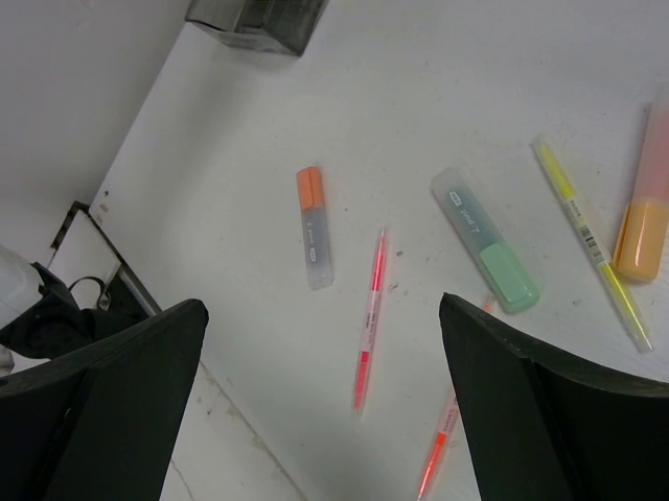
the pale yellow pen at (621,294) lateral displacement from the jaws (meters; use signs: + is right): 0.17
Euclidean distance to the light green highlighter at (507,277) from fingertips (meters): 0.17
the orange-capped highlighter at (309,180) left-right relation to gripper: left
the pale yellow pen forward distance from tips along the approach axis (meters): 0.05
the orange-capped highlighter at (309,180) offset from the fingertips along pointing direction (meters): 0.22
